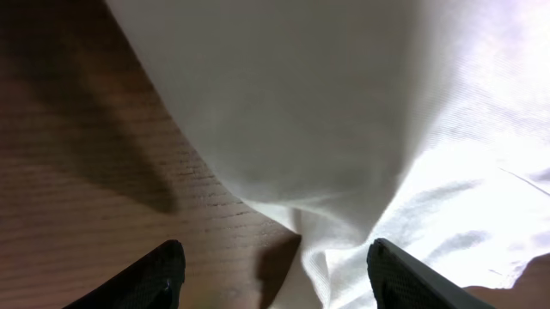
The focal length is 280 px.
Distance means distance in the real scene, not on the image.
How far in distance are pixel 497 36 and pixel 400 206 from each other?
0.069 metres

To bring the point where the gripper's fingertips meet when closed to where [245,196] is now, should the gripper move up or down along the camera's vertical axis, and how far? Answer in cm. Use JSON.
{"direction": "up", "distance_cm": 1.8}

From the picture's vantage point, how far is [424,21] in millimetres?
72

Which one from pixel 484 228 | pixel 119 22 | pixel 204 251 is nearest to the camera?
pixel 119 22

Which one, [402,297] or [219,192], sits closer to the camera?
[402,297]

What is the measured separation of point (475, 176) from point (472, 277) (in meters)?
0.104

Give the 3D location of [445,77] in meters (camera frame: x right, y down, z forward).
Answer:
(0.051, -0.023, 0.083)

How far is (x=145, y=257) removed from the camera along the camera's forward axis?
0.251ft

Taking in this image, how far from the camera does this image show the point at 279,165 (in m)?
0.095

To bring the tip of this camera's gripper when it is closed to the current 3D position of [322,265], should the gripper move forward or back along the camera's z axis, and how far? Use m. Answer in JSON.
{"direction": "forward", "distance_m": 0.037}

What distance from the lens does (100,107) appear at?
74mm

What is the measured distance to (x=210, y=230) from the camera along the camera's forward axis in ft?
0.368

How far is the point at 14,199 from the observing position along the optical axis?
8.7cm

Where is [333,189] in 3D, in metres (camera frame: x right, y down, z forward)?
(0.021, 0.013, 0.104)

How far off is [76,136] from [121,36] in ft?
0.107

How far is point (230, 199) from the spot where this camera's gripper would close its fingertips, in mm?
25

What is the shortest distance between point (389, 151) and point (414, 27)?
0.132ft

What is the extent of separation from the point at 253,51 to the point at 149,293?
0.067 meters

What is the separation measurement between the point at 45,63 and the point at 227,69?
4.2 centimetres

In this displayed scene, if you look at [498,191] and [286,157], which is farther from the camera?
[498,191]

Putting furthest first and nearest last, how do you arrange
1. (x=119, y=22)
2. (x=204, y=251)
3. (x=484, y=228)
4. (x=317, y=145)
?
1. (x=484, y=228)
2. (x=204, y=251)
3. (x=317, y=145)
4. (x=119, y=22)

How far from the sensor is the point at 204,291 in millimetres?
141

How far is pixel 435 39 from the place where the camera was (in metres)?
0.076

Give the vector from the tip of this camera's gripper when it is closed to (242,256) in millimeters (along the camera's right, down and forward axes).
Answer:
(-15, 13, 32)

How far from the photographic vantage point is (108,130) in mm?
78

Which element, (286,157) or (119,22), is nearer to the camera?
(119,22)

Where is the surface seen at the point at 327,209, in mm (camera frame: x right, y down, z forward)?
(20, 21, 110)
